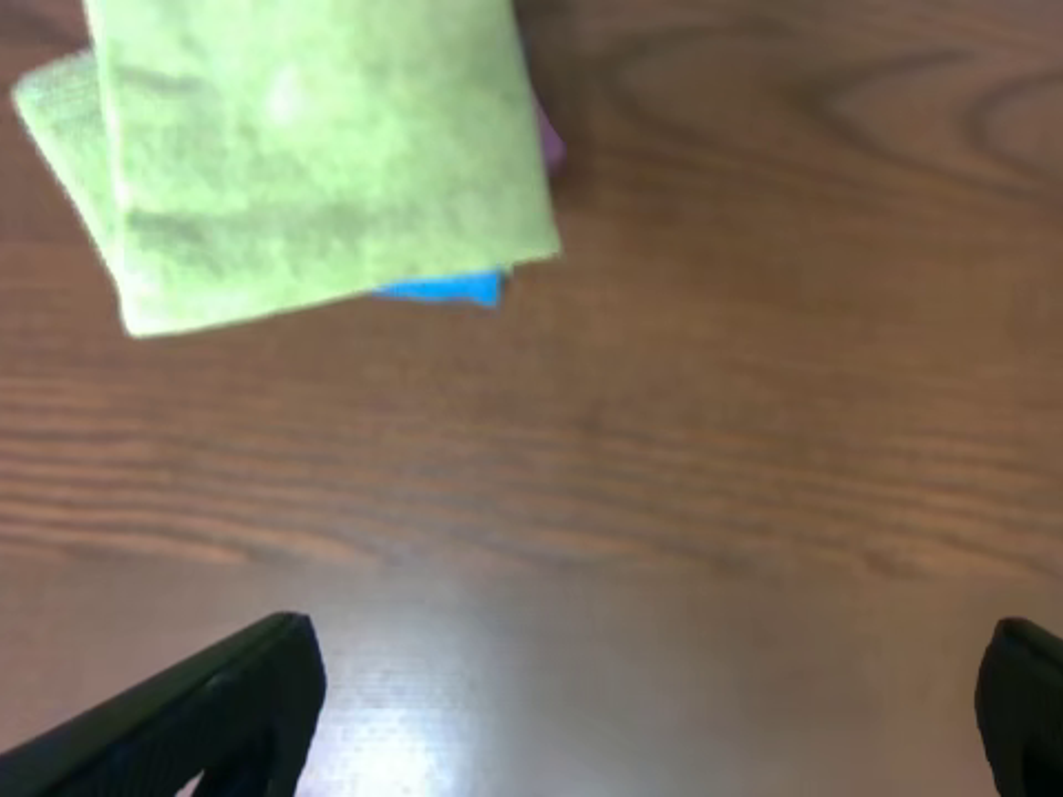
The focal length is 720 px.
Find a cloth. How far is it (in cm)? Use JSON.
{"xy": [324, 164], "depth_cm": 26.0}
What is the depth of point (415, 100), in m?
0.26
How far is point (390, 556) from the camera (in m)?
0.34
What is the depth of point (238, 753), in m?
0.08
